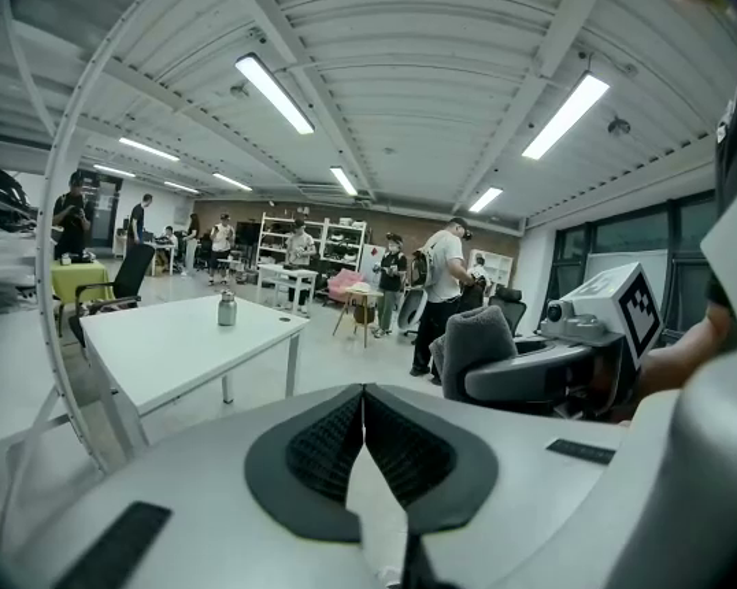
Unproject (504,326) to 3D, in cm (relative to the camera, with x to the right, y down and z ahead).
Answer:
(10.3, 2.5, 14.2)

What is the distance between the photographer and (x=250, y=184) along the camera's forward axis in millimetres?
4449

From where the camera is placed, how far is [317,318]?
136.23 inches

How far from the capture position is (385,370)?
2223mm

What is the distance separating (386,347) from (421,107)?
3.000m

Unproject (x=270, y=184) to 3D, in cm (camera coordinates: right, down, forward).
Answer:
(-243.9, -275.2, 444.8)

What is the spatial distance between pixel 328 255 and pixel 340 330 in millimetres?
2406

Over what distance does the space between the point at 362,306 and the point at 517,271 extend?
13.248 ft

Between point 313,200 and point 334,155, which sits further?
point 313,200

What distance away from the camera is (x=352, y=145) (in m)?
2.618

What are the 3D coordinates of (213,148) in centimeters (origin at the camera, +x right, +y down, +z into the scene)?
(-305.7, -286.3, 290.5)

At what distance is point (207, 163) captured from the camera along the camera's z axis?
3.566m

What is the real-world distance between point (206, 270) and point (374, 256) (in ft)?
14.927

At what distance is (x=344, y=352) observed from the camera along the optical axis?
96.75 inches

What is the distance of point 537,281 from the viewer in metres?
3.652

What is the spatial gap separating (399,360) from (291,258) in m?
2.483

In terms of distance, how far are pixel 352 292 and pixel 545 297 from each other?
12.875 ft

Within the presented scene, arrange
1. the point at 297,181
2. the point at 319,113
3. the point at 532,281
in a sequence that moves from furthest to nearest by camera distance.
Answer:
the point at 297,181 > the point at 532,281 > the point at 319,113

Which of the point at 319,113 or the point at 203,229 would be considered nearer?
the point at 319,113

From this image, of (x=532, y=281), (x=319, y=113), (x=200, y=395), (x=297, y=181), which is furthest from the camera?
(x=297, y=181)

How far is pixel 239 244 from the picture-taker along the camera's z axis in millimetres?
4799

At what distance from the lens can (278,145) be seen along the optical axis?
2.952 meters
